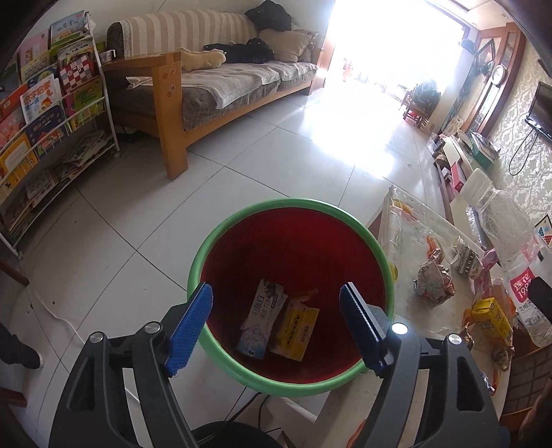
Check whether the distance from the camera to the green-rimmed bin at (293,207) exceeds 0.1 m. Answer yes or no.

Yes

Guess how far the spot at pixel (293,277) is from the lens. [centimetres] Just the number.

38.6

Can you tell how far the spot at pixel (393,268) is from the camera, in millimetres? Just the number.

291

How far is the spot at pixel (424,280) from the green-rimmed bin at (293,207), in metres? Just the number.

0.222

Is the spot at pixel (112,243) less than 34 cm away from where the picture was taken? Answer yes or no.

No

